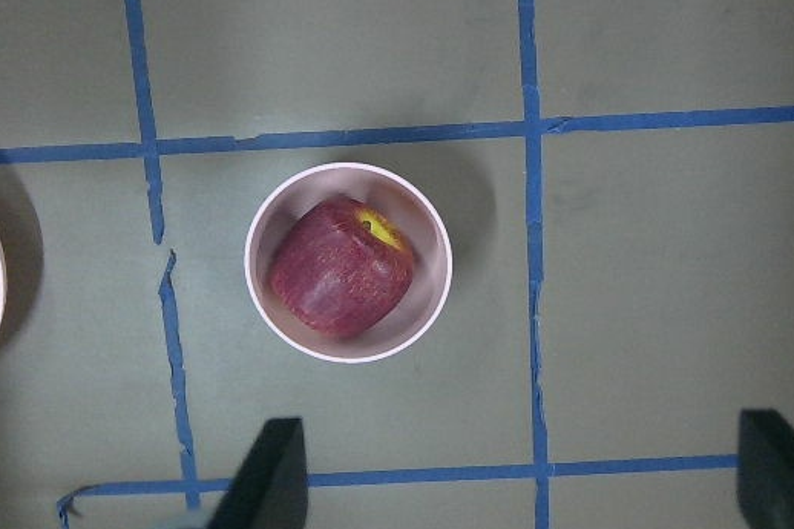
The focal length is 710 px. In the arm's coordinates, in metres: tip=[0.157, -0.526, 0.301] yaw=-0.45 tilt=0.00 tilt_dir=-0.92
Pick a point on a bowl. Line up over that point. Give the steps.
Bowl: pixel (374, 186)
Going straight down, the gripper lands at: (485, 214)
Offset right in the picture ≈ -0.069 m
Offset up in the picture ≈ 0.022 m
Picture right, in the arm's axes = (cos(yaw), sin(yaw)) = (cos(-0.45), sin(-0.45)) = (0.900, -0.435)
Picture up, in the arm's axes = (-sin(yaw), cos(yaw)) = (0.435, 0.900)
Move = offset right × picture right + offset up × picture up = -0.069 × (0.900, -0.435) + 0.022 × (0.435, 0.900) = (-0.053, 0.050) m
Target = tip + move = (0.157, -0.526) + (-0.053, 0.050) = (0.104, -0.476) m
Length of the move = √((-0.053)² + 0.050²) = 0.073 m
Lined up already (within 0.02 m)? 0.073 ≥ 0.02, so no
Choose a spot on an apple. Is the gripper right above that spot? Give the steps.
Apple: pixel (344, 262)
Going straight down, the gripper lands at: (485, 214)
Offset right in the picture ≈ -0.083 m
Offset up in the picture ≈ -0.018 m
Picture right, in the arm's axes = (cos(yaw), sin(yaw)) = (cos(-0.45), sin(-0.45)) = (0.900, -0.435)
Picture up, in the arm's axes = (-sin(yaw), cos(yaw)) = (0.435, 0.900)
Move = offset right × picture right + offset up × picture up = -0.083 × (0.900, -0.435) + (-0.018) × (0.435, 0.900) = (-0.083, 0.020) m
Target = tip + move = (0.157, -0.526) + (-0.083, 0.020) = (0.074, -0.506) m
Length of the move = √((-0.083)² + 0.020²) = 0.085 m
Lined up (within 0.02 m)? 0.085 ≥ 0.02, so no
